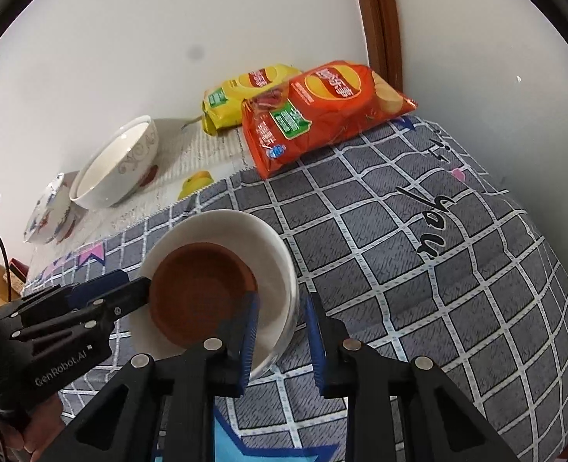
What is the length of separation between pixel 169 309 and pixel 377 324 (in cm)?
14.1

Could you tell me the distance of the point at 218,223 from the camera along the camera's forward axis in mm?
166

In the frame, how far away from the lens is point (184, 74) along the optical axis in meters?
0.341

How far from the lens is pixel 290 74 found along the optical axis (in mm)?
313

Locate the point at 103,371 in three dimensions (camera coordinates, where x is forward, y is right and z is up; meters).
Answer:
(0.166, -0.191, -0.148)

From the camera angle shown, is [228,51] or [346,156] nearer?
[346,156]

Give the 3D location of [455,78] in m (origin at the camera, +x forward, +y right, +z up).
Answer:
(0.247, 0.273, 0.244)

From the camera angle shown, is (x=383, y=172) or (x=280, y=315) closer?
(x=280, y=315)

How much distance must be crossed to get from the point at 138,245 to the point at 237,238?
6.63 inches

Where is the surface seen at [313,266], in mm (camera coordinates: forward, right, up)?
(183, 23, -28)

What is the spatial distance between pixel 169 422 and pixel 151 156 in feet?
1.179

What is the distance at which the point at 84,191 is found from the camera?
0.312m

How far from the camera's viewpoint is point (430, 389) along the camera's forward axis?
0.164 feet

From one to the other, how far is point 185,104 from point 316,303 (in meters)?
0.444

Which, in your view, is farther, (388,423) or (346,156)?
(346,156)

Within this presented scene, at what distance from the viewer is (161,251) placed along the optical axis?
0.162m

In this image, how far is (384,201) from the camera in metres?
0.197

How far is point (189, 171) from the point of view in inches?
12.08

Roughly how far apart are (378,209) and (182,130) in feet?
1.243

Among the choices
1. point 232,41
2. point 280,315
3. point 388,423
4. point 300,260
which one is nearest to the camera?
point 388,423

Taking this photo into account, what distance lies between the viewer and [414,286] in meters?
0.145

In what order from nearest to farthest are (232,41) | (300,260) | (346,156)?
(300,260) < (346,156) < (232,41)

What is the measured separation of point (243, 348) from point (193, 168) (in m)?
0.285
